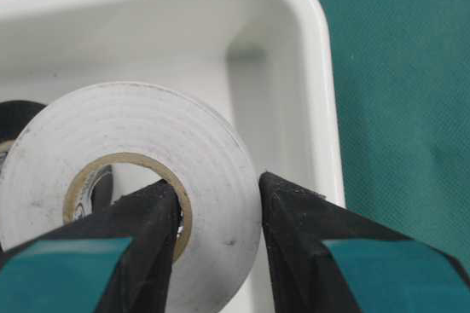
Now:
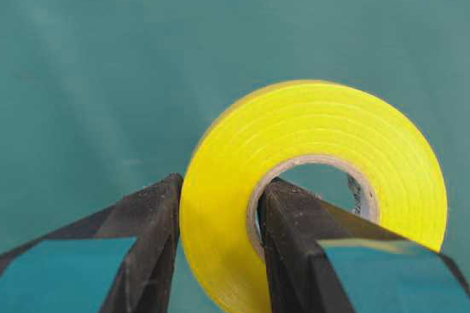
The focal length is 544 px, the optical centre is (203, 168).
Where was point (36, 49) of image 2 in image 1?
out of view
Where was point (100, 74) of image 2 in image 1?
out of view
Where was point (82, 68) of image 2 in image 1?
out of view
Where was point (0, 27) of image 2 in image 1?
out of view
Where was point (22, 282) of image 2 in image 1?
on the gripper
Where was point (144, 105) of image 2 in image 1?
out of view
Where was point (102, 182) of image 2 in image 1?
out of view
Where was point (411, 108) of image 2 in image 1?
out of view
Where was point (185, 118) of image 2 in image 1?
out of view
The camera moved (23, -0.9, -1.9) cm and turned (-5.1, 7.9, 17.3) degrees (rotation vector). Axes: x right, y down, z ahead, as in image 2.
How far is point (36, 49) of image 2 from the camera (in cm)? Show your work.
Same point in image 1: out of view, so can't triangulate
Estimated depth ≈ 23.9 cm
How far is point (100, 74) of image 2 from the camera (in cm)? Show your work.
Same point in image 1: out of view, so can't triangulate
Estimated depth ≈ 23.9 cm
